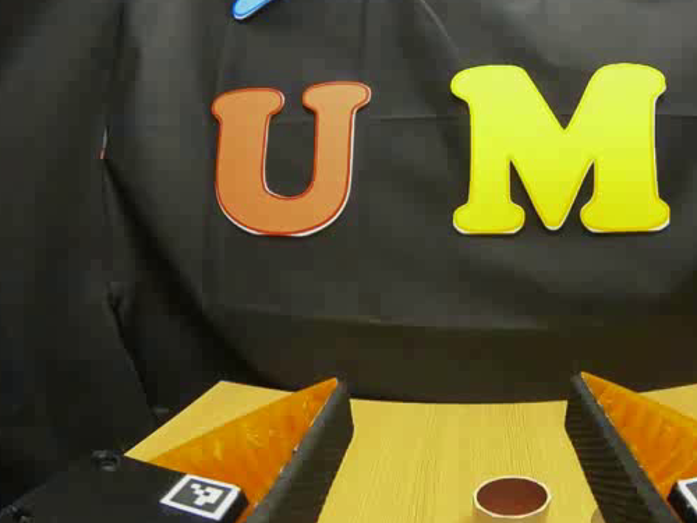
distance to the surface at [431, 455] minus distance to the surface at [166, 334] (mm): -242
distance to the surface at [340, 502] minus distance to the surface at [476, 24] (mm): -144
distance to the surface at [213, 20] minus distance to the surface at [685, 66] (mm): 288
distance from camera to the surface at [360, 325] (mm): 702
